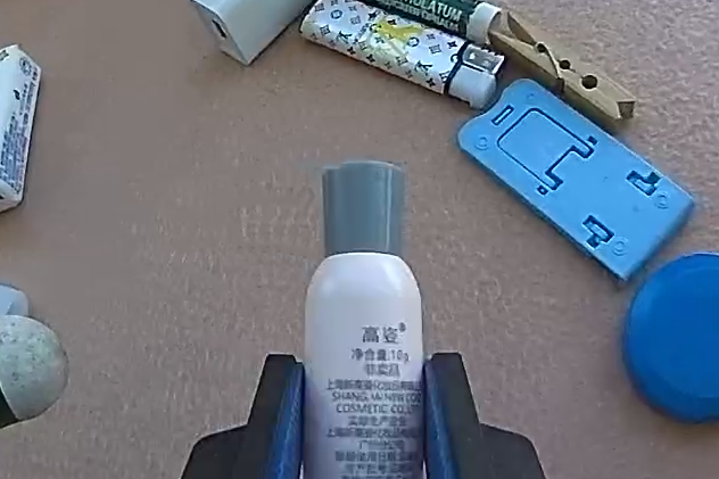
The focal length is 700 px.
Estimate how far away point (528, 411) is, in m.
0.20
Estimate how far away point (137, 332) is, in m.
0.24
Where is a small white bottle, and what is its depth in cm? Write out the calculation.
Pixel: (360, 470)
Edges: (305, 365), (422, 365)
Size in the image = 422 - 305 = 117 px
True size ≈ 2.0 cm
Distance from the camera = focal length × true size / size in the image = 700 × 2.0 / 117 = 12.0 cm
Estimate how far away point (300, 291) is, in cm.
23.2
